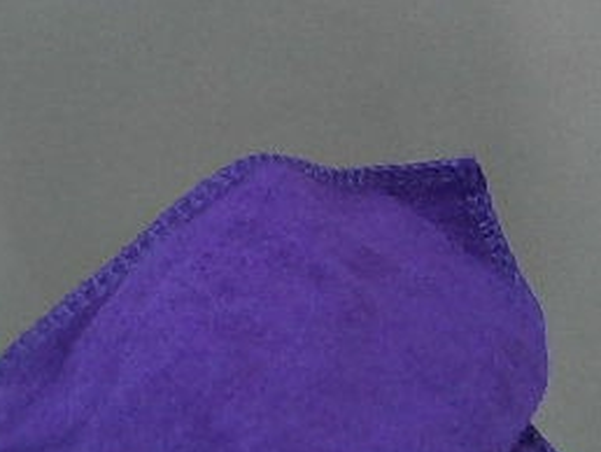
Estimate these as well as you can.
How far from the camera would you say the spot at (408, 57) is?

About 0.393m

Distance between the spot at (82, 94) and the spot at (168, 173) please

About 0.044m

The spot at (168, 173) — depth?

About 0.395m

What's the distance to the spot at (229, 5) from the camera position?

About 0.393m

If you measured straight from the spot at (408, 57) to the spot at (576, 3) with a ruler, what would you get?

About 0.062m

I want to know how far the spot at (576, 3) is from the camera.

About 0.392m

What's the depth to the spot at (206, 122)?

About 0.394m

